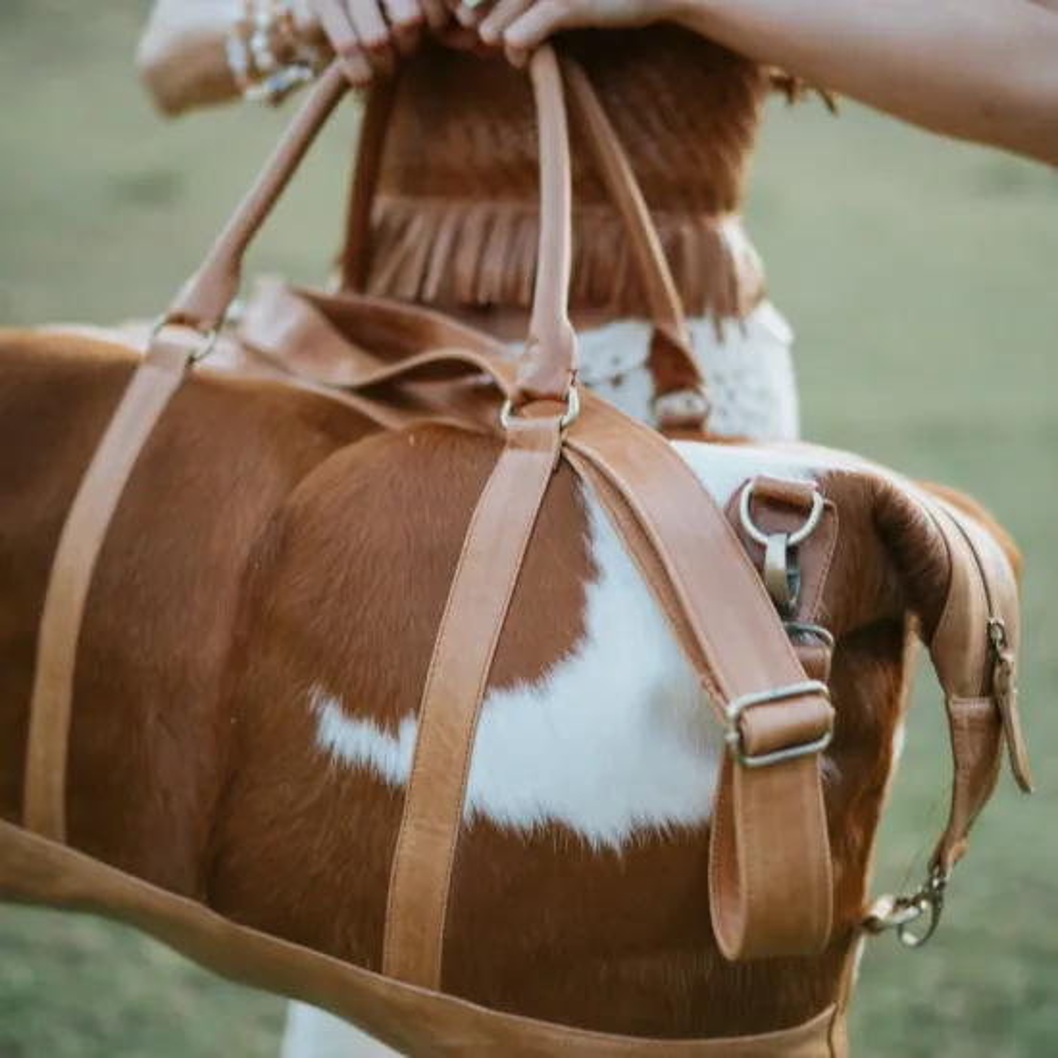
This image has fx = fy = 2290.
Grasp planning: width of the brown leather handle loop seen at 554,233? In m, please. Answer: 0.173 m.
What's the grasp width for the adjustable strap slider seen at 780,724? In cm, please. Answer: 3.1 cm.
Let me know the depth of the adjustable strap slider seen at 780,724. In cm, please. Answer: 98.9 cm.
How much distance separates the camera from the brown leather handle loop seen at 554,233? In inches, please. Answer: 44.5 in.
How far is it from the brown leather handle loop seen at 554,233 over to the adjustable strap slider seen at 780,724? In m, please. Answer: 0.287 m.
